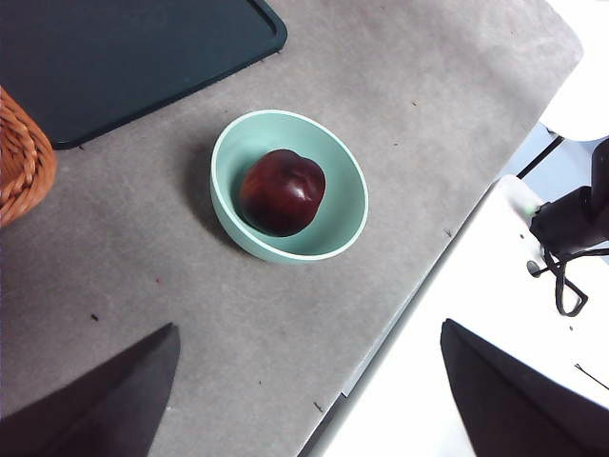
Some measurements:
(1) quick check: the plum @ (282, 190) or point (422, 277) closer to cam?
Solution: plum @ (282, 190)
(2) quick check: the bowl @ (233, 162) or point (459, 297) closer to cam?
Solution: bowl @ (233, 162)
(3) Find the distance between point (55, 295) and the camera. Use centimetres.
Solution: 26
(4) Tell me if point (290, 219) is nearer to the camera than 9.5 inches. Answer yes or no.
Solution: No.
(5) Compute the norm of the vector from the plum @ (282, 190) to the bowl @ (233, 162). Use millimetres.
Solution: 58
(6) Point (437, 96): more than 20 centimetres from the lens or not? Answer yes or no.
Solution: Yes.
